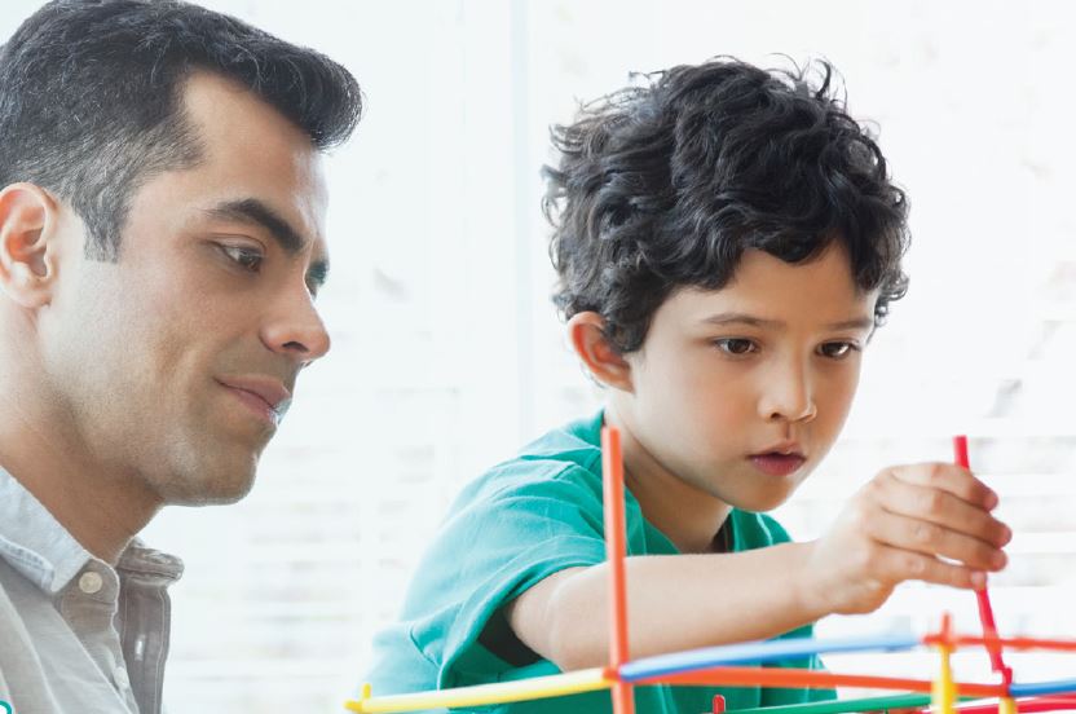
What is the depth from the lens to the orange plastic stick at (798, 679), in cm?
116.4
